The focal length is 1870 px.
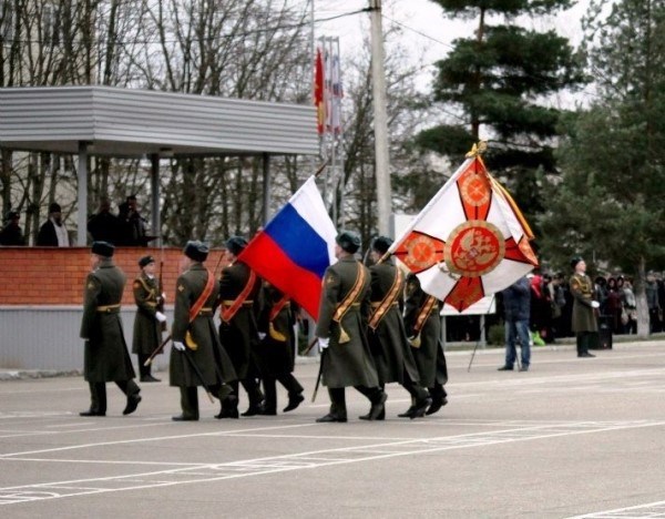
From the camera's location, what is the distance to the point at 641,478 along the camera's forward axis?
41.5 feet

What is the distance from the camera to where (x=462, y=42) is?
198ft

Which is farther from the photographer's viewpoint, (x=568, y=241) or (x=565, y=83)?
(x=565, y=83)

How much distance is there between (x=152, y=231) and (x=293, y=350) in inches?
571

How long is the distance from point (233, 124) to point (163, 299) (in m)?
3.95

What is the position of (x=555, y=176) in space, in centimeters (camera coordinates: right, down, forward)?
(721, -267, 6050)

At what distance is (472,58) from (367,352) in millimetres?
41676

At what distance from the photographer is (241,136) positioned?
32.3m

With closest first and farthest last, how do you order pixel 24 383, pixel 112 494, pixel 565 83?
pixel 112 494 → pixel 24 383 → pixel 565 83

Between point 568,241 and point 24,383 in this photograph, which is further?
point 568,241

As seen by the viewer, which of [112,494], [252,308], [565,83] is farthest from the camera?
[565,83]

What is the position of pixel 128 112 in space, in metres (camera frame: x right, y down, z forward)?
(-3.33, -2.39, 30.47)

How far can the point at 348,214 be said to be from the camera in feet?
213

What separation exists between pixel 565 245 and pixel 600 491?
130ft

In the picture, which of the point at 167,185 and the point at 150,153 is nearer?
the point at 150,153

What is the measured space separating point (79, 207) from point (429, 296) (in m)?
12.3

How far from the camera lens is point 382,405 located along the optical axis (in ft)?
61.8

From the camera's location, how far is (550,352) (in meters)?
37.9

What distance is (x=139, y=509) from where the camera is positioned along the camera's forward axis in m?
11.5

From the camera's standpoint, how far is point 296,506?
1152cm

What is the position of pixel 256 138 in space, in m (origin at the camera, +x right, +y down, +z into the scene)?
(-1.32, -2.12, 32.69)

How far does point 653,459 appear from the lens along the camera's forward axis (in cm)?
1393

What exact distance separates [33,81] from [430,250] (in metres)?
23.7
